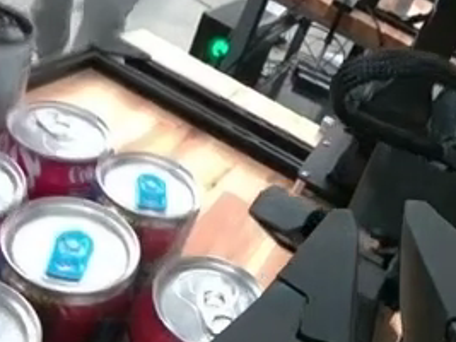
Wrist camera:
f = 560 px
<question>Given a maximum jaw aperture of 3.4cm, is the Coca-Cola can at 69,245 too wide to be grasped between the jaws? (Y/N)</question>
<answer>Y</answer>
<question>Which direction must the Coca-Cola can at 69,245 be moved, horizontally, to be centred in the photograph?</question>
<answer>right</answer>
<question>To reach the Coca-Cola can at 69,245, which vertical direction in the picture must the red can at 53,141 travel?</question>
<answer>down</answer>
